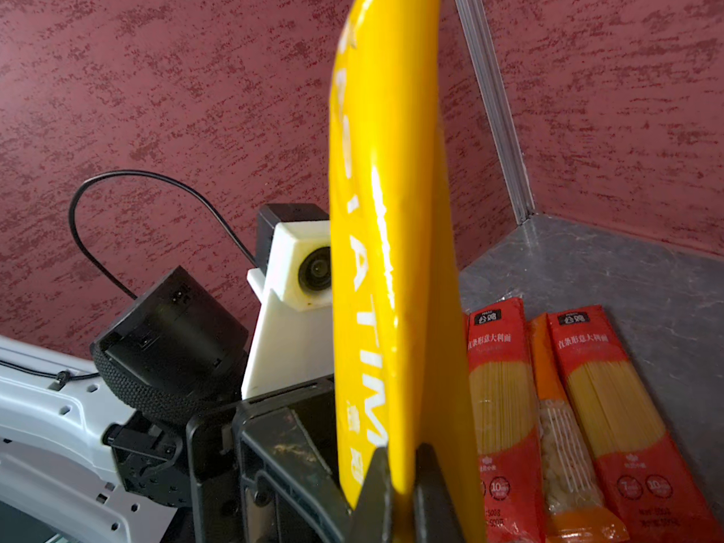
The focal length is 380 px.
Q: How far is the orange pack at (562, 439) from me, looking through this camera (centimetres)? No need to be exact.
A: Looks like 39 cm.
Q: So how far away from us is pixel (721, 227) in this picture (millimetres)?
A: Maybe 506 mm.
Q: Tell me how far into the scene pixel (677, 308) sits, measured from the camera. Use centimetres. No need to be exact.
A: Around 48 cm.
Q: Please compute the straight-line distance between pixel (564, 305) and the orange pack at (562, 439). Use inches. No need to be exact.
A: roughly 10 in
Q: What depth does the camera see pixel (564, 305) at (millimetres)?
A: I'd say 580 mm.
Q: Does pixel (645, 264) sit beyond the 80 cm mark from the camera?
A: nope
